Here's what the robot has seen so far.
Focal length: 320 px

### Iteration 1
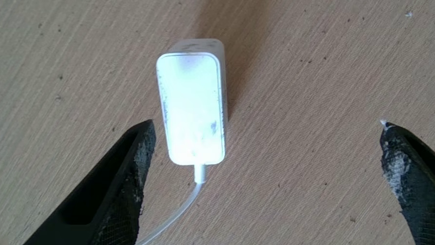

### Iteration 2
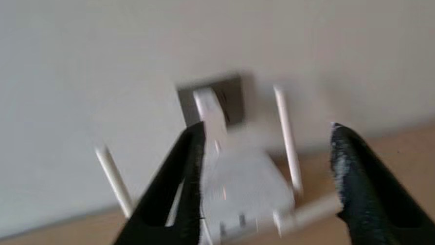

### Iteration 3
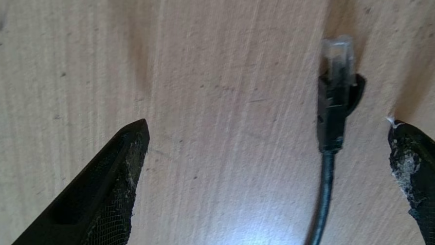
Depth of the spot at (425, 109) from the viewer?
11.2 cm
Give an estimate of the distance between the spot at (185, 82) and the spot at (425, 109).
9.3 cm
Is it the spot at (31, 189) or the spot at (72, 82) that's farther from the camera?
the spot at (31, 189)
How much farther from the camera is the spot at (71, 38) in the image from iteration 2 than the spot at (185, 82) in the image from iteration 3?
22.6 cm
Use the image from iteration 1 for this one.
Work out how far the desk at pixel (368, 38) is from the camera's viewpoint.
20.3 cm
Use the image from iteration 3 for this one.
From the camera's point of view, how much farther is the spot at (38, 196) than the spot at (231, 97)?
4.6 cm
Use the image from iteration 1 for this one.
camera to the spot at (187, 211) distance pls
21.6 cm
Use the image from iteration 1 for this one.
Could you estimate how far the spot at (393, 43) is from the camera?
20.1 cm
